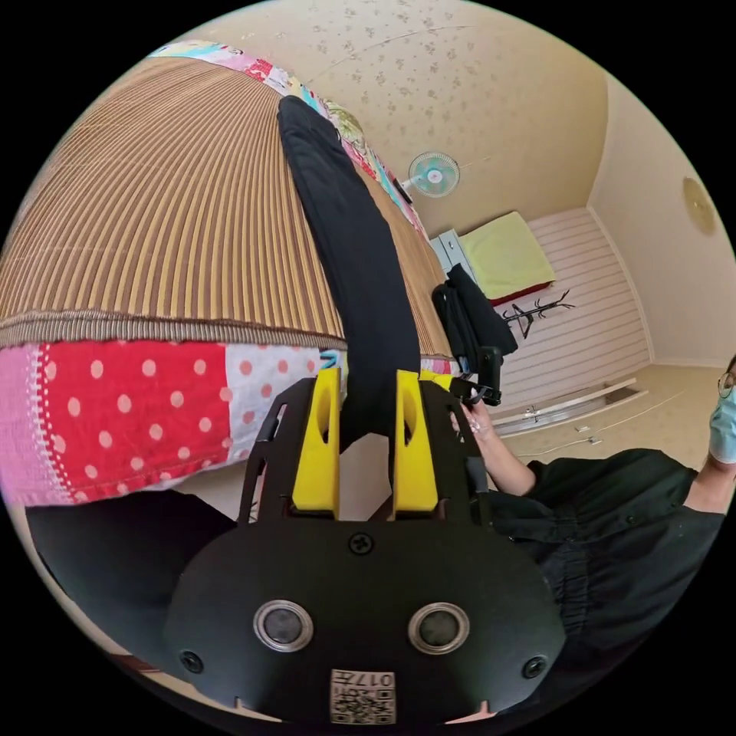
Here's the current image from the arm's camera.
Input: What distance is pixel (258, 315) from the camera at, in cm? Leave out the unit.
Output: 16.1
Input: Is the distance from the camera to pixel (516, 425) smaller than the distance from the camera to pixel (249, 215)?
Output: nope
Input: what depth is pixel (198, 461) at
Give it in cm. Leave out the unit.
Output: 12.0
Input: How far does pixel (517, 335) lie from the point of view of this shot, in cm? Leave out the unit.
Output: 240.6
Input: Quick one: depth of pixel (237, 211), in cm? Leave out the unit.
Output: 15.8
